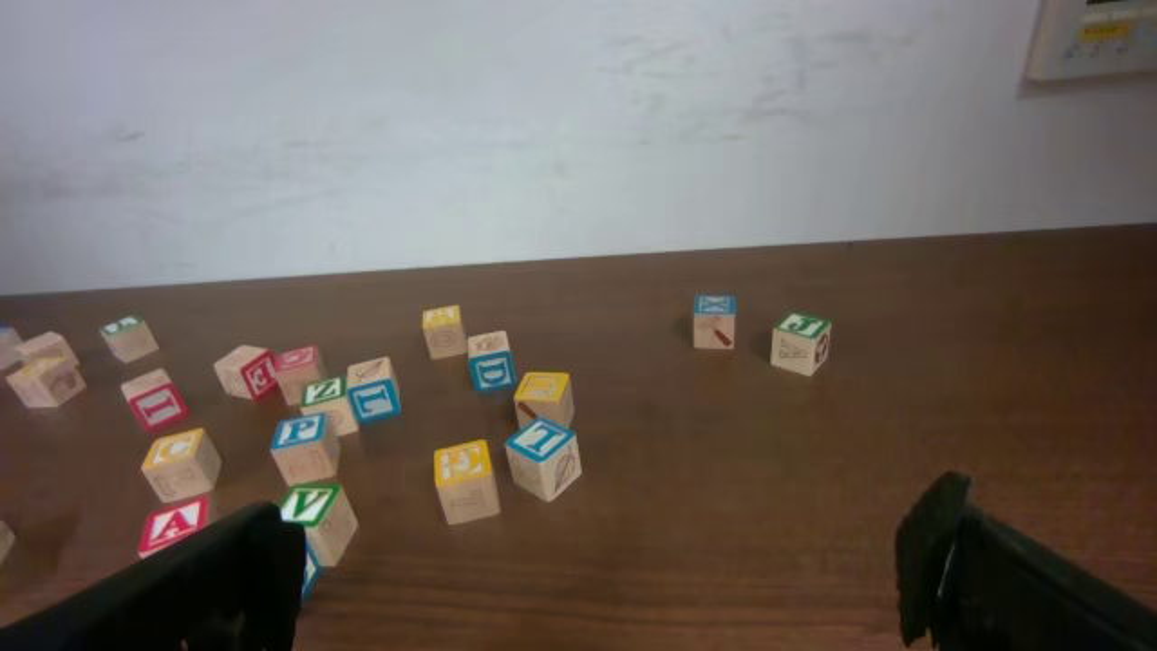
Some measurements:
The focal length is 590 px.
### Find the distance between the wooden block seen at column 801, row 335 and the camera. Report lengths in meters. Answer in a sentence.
The distance from the camera to the wooden block seen at column 801, row 335 is 0.401 m.

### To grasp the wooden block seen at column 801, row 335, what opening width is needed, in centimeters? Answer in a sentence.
Width-wise, the wooden block seen at column 801, row 335 comes in at 3.8 cm.

